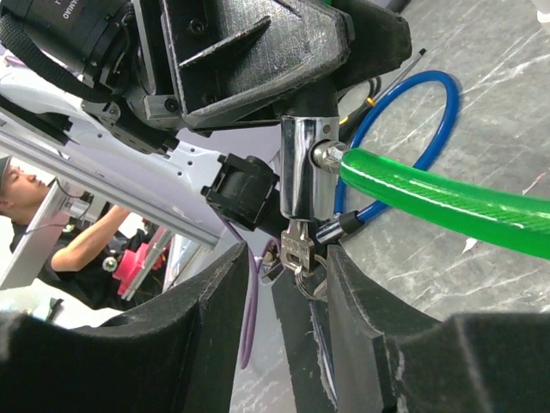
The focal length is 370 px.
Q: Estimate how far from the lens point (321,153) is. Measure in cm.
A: 13 cm
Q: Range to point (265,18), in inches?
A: 5 in
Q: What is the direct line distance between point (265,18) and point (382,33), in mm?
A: 39 mm
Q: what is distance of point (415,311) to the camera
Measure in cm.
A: 8 cm
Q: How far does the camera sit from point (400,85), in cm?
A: 51 cm
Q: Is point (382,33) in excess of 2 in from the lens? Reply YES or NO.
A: YES
